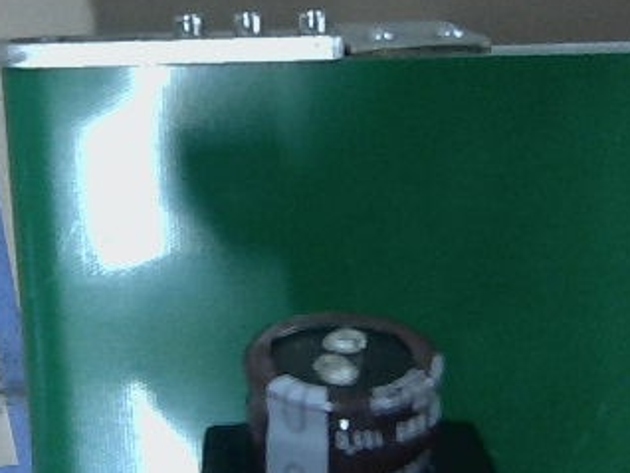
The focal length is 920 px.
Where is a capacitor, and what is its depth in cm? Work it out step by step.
Pixel: (343, 384)
Opposite edges: (256, 468), (432, 468)
Size in pixels = 432 - 256 = 176 px
Real size ≈ 2.6 cm
Depth = focal length · real size / size in pixels = 920 · 2.6 / 176 = 13.6 cm
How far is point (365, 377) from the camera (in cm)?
13.3
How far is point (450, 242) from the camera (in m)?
0.213
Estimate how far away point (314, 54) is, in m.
0.203
